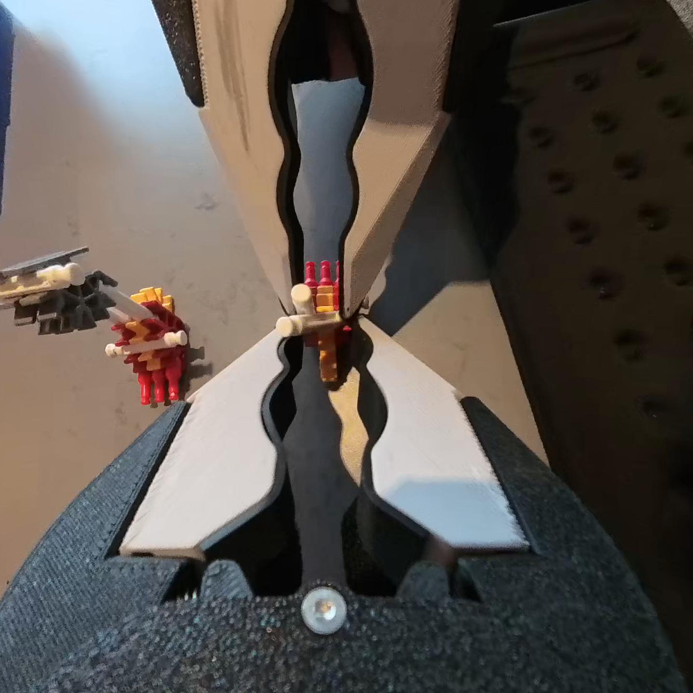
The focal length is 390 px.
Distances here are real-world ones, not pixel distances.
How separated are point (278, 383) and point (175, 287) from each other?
0.110 metres

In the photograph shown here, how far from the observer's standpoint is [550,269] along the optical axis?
0.138 m

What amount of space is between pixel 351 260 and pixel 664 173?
0.119 meters

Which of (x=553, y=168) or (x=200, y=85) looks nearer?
(x=200, y=85)

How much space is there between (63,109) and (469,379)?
0.274m

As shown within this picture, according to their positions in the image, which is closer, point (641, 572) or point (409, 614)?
point (409, 614)

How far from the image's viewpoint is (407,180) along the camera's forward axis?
0.109 m

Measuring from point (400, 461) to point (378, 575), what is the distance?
0.079 metres

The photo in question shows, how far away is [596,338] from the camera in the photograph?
12.9cm

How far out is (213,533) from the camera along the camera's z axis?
0.062 m

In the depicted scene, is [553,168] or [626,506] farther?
[553,168]

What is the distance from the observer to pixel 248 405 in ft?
0.298

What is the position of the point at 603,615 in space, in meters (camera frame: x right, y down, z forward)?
(0.036, 0.038, 0.054)

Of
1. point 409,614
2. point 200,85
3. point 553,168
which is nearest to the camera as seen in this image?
point 409,614

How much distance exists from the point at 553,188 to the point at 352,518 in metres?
0.141

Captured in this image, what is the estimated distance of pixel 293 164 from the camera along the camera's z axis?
11.3 cm

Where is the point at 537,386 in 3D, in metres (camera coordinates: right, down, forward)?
(0.066, 0.014, 0.137)

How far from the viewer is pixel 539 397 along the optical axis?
138 millimetres

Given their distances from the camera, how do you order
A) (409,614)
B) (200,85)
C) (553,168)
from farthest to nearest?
(553,168)
(200,85)
(409,614)

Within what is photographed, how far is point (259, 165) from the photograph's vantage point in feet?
0.359

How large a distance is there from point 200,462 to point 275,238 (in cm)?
6.9

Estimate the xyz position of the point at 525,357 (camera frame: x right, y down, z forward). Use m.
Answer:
(0.063, 0.004, 0.141)

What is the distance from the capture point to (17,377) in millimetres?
176
